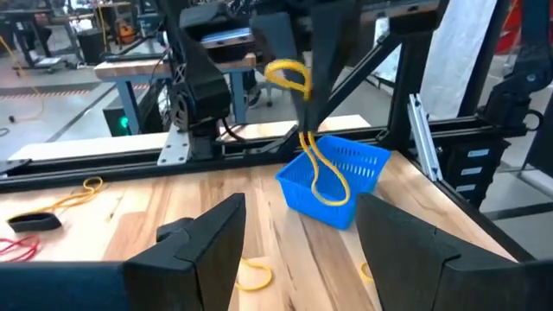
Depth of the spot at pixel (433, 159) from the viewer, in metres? Roughly 0.462 metres.
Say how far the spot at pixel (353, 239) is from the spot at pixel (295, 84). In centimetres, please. Roughly 24.3 centimetres.
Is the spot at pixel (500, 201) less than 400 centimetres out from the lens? Yes.
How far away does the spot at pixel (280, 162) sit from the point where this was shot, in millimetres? Roughly 514 millimetres.
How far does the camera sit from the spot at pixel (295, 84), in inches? Roughly 7.1 inches.
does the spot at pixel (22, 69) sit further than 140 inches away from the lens Yes.
